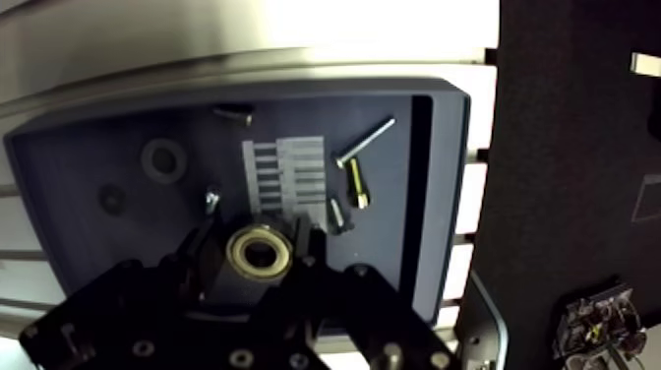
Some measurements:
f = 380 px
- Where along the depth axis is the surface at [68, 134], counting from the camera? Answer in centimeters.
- 15.4cm.
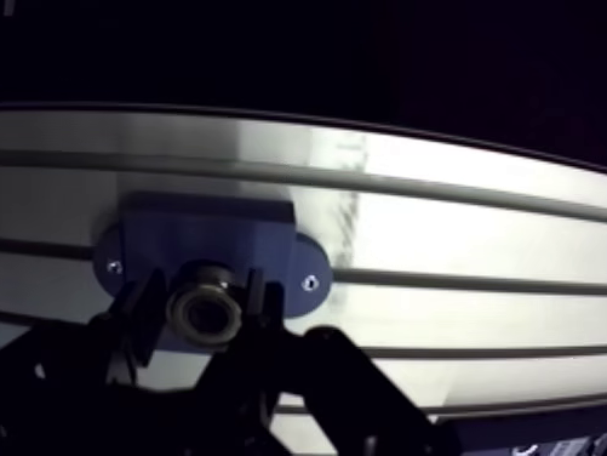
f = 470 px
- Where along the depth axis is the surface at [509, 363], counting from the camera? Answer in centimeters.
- 27.3cm.
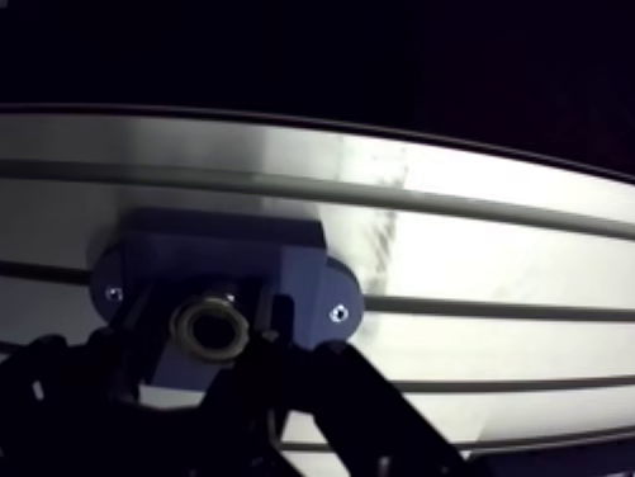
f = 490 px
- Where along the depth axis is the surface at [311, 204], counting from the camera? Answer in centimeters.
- 19.3cm.
